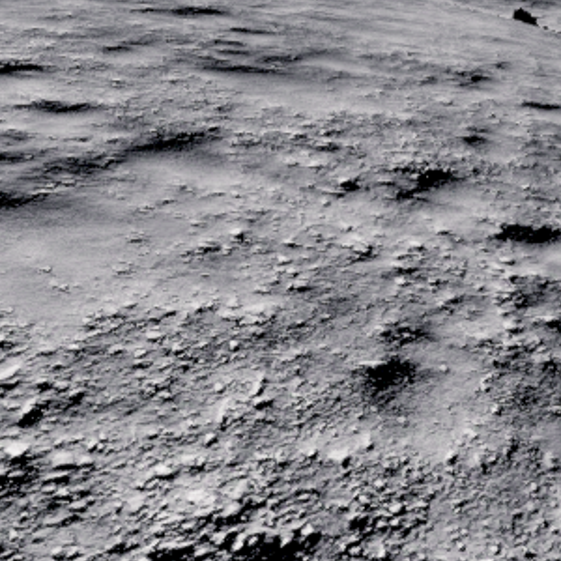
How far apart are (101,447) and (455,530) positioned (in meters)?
1.45

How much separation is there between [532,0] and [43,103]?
6298 cm

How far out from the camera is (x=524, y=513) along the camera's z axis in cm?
231

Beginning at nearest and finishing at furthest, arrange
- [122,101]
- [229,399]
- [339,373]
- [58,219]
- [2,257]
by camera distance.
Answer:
1. [229,399]
2. [339,373]
3. [2,257]
4. [58,219]
5. [122,101]

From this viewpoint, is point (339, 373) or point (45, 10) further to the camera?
point (45, 10)

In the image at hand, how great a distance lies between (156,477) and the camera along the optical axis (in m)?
2.31

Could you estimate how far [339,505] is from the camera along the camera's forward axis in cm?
226

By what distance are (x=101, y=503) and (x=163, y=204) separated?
8.06 feet

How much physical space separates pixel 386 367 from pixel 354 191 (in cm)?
213

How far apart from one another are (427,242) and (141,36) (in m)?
5.29

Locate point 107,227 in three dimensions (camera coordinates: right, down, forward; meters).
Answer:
(-1.05, -0.30, 3.91)

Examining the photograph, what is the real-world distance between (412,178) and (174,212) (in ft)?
6.98

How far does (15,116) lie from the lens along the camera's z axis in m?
5.32

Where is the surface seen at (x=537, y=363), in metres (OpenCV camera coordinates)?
(1.44, 0.47, 3.19)

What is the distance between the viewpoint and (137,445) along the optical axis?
7.99ft

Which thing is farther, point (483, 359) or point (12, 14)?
point (12, 14)

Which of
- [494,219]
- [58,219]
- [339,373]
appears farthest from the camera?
[494,219]

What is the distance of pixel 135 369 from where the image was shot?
282cm

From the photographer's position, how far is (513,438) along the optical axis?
2676mm

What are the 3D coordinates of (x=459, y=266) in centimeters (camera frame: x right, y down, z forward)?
(122, -8, 399)

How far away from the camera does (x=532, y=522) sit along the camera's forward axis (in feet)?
7.47

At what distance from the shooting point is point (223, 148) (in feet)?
17.2

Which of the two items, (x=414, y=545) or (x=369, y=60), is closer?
(x=414, y=545)
